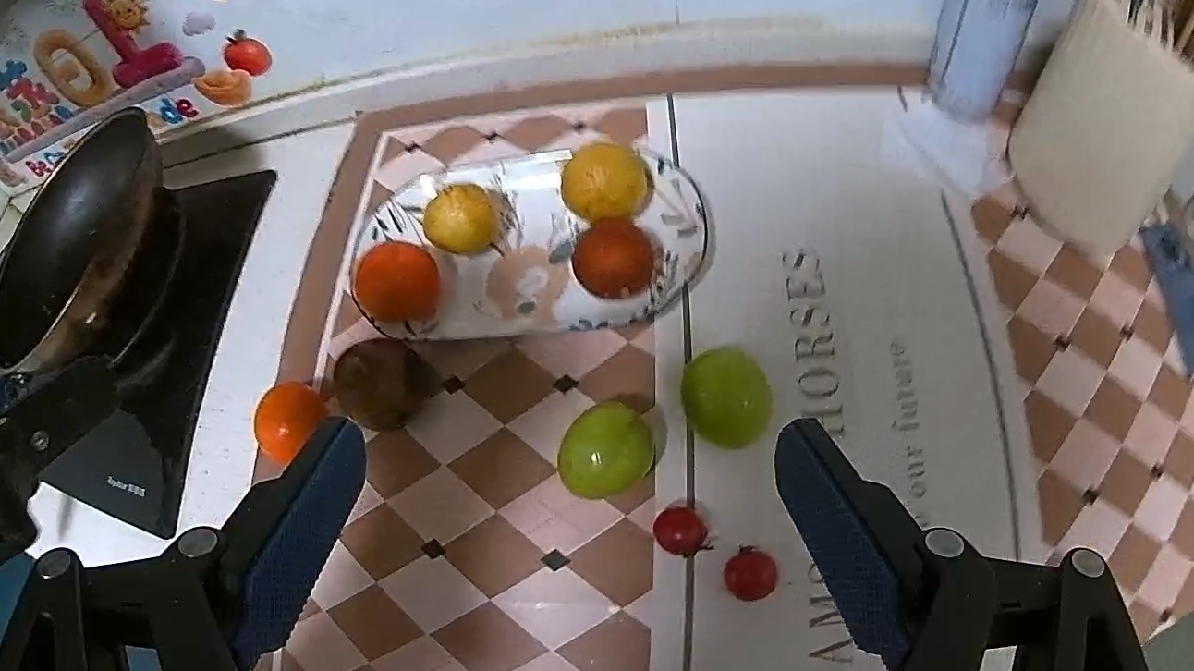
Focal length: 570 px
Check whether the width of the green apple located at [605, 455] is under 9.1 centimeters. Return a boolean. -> True
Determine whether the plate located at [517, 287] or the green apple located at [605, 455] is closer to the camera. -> The green apple
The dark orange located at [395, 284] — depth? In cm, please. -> 38.2 centimeters
